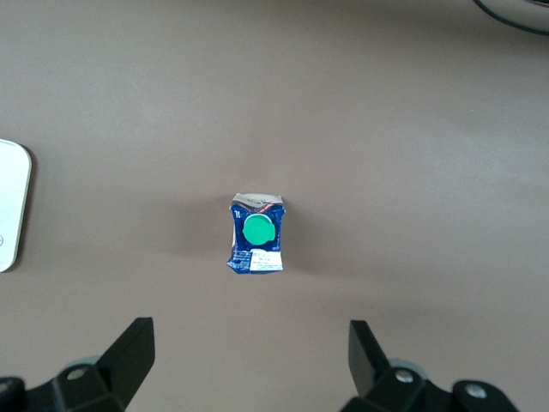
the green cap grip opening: 0.03 m
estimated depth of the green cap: 0.36 m
